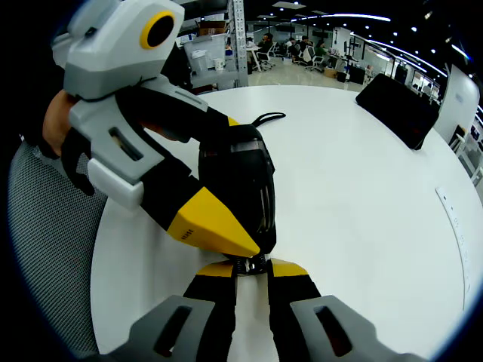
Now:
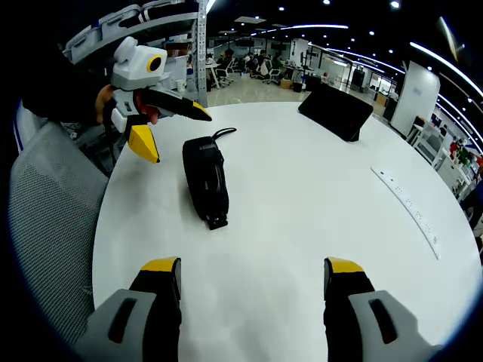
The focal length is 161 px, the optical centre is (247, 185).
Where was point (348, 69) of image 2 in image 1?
[391, 63]
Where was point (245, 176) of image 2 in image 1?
[299, 187]
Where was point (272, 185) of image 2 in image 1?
[336, 208]
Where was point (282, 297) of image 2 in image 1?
out of view
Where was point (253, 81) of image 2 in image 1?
[295, 67]
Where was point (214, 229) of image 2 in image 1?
[245, 274]
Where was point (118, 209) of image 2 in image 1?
[121, 213]
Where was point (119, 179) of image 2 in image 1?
hidden
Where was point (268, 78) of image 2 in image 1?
[311, 64]
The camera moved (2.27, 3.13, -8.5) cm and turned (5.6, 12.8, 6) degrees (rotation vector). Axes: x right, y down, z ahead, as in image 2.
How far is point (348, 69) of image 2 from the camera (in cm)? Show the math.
Same point in image 1: (391, 63)
Lens distortion: too large to triangulate
Depth by eye ~ 362.6 cm
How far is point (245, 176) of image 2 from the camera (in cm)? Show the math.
Same point in image 1: (299, 187)
Lens distortion: small
Corrected for the turn = (299, 187) rotated by (-5.6, -12.8, -6) degrees = (262, 199)
Shift in y = 199 - 176 = 23 px
Pixels from centre = 199 - 185 = 14 px
Depth = (focal length * move down - pixels from centre * move ahead) / shift = (161 * 3.13 - 14 * (-8.5)) / 23 = (503.93 - (-119)) / 23 = 622.93 / 23 = 27.1 cm
